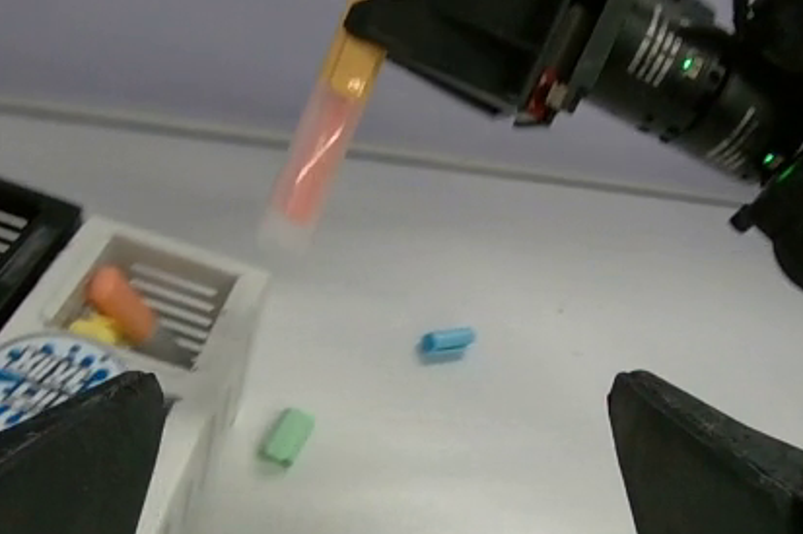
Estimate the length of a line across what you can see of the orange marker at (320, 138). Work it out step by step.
Physical size ≈ 2.2 cm
Edge pixels: (298, 129), (346, 149)
Size in the image = √((346 − 298)² + (149 − 129)²) = 52 px
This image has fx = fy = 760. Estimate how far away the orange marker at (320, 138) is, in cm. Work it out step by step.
Depth = focal length × physical size ÷ size in the image = 760 × 2.2 ÷ 52 = 32.2 cm
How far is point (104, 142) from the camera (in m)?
0.671
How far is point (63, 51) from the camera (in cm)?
67.1
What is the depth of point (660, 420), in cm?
12.3
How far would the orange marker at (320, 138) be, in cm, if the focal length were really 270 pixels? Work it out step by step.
Depth = focal length × physical size ÷ size in the image = 270 × 2.2 ÷ 52 = 11.4 cm
